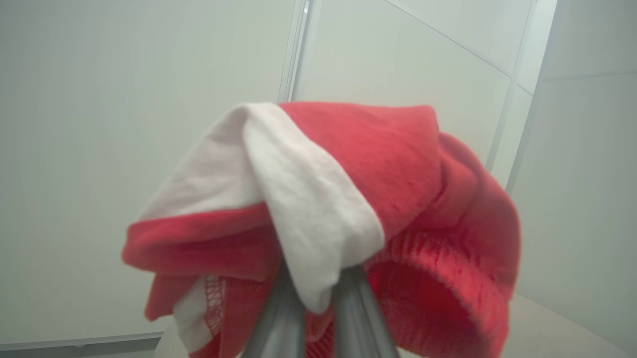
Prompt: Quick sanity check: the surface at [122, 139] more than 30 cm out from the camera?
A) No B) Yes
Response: B

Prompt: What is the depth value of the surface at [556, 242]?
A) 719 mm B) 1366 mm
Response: A

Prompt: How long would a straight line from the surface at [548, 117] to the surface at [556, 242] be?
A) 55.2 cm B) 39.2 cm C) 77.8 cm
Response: B

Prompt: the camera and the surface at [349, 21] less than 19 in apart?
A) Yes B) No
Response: B

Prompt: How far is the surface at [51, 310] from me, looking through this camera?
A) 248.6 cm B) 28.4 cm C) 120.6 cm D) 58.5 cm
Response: D

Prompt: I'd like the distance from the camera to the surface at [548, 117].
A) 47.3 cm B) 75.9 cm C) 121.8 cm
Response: B

